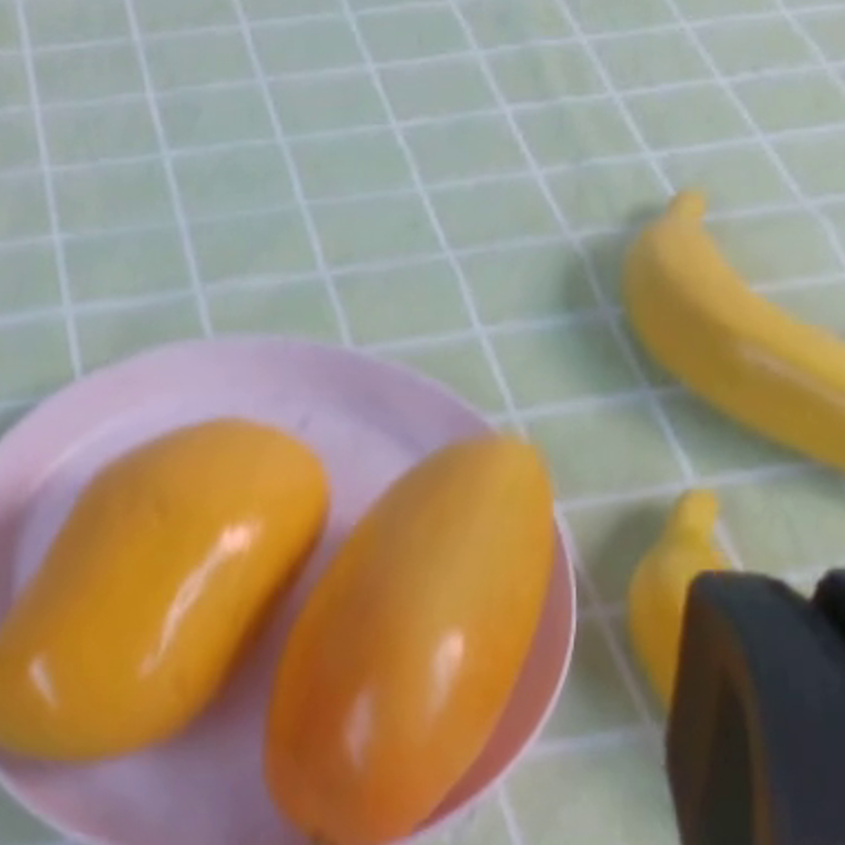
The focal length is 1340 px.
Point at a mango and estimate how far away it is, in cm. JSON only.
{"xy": [181, 541], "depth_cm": 34.4}
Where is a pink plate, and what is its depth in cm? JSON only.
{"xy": [181, 808], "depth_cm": 35.4}
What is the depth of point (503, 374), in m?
0.449
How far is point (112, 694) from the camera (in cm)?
33.1
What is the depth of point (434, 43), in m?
0.564
